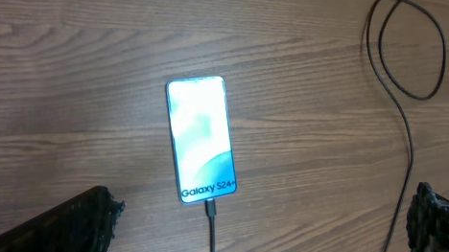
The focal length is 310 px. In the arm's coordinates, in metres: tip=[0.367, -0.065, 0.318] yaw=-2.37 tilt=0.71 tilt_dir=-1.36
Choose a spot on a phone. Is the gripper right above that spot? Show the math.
Phone: pixel (196, 94)
Spot straight below the gripper: (157, 150)
Error right in the picture: about 0.044 m
Error up in the picture: about 0.073 m
Picture right, in the arm's axes = (cos(yaw), sin(yaw)) = (cos(-2.37), sin(-2.37)) = (-0.717, -0.697)
Picture up, in the arm's axes = (-sin(yaw), cos(yaw)) = (0.697, -0.717)
Move = error right * picture right + error up * picture up = 0.044 * (-0.717, -0.697) + 0.073 * (0.697, -0.717) = (0.019, -0.083) m
New position = tip + move = (0.367, -0.065) + (0.019, -0.083) = (0.386, -0.148) m
Distance to move = sqrt(0.019^2 + (-0.083)^2) = 0.085 m
Lined up (within 0.02 m)? 0.085 >= 0.02, so no
